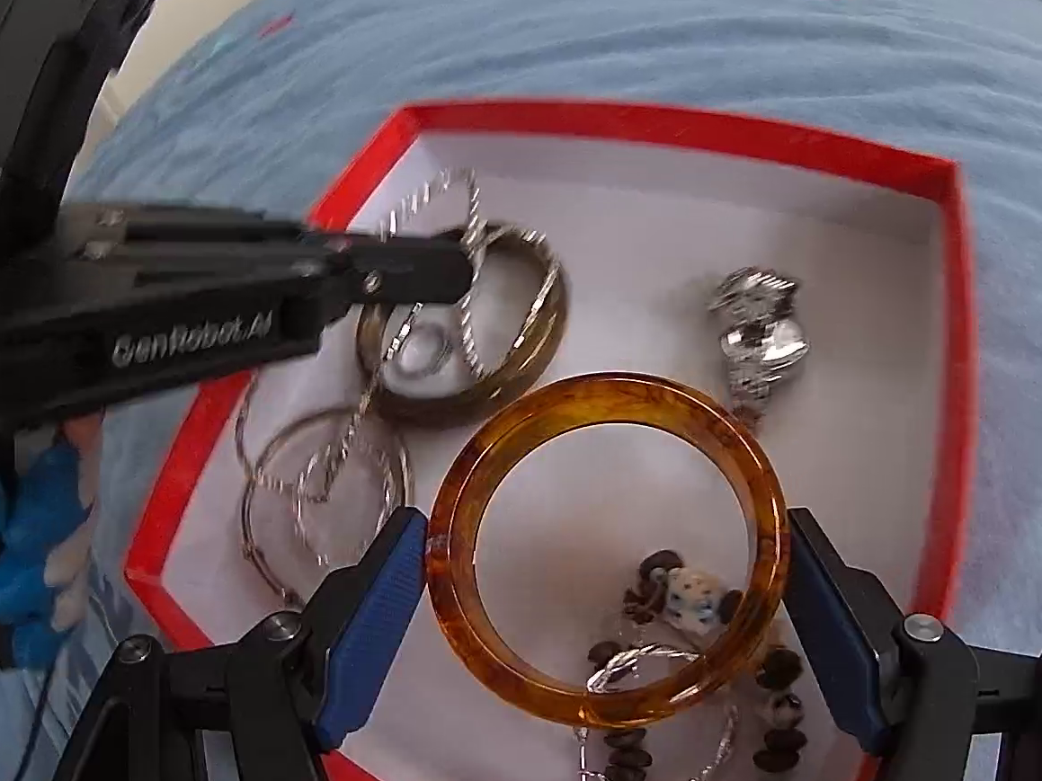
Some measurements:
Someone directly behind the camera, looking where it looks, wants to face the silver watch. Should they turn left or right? Right
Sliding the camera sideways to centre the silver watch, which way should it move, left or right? Right
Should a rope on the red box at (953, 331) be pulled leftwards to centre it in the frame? Yes
